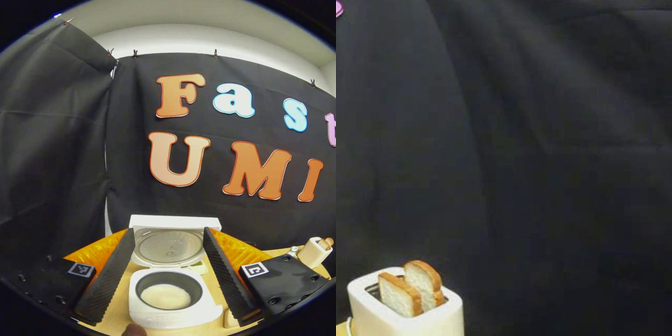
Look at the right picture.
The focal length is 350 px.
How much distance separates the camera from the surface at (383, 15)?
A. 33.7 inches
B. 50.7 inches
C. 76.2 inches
A
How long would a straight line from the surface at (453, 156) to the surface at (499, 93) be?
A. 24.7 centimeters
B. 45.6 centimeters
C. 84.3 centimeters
A
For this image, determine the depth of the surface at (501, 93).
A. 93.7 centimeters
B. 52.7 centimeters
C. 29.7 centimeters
A
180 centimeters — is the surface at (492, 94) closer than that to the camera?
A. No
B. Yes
B
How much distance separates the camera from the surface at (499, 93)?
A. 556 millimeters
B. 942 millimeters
B
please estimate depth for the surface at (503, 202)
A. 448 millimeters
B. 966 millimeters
B
